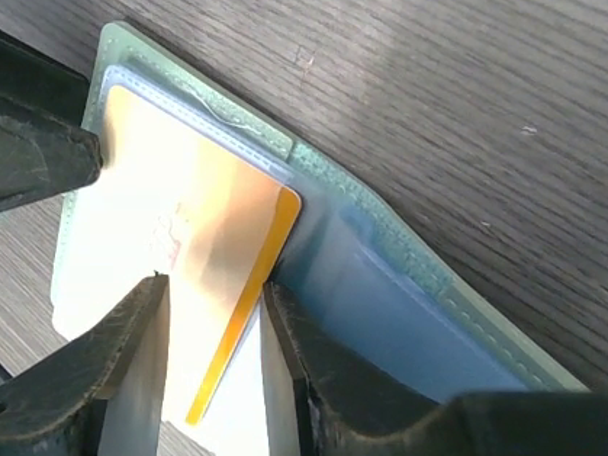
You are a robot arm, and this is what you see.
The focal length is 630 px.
> Please determine whether pixel column 340, row 418 is closer to the camera than pixel column 183, row 404.
yes
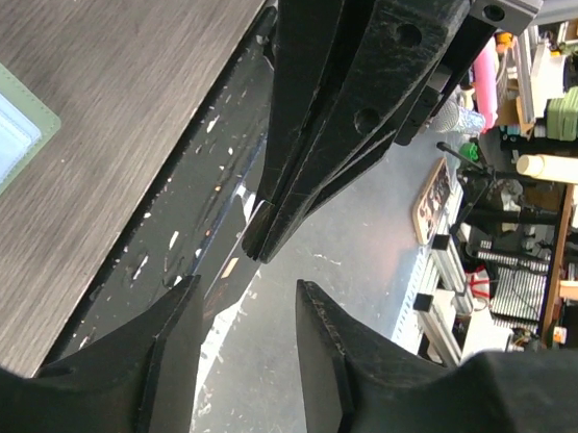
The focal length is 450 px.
> Please determine whether pixel column 535, row 288 is closer to the camera than pixel column 379, row 143.
no
